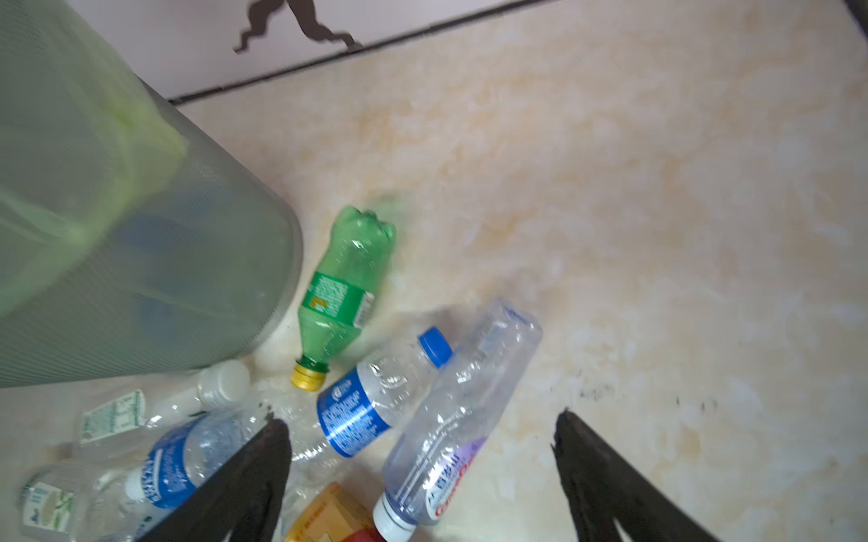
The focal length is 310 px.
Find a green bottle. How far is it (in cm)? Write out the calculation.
Position in the image: (348, 277)
Opposite edges: (308, 288), (369, 313)
Size in pixels = √((369 − 308)² + (313 − 288)²) = 66 px
Actual size ≈ 5.7 cm
Depth = focal length × actual size / size in pixels = 310 × 5.7 / 66 = 26.8 cm
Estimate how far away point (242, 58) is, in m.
0.475
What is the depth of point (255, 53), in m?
0.468
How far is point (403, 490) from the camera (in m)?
0.213
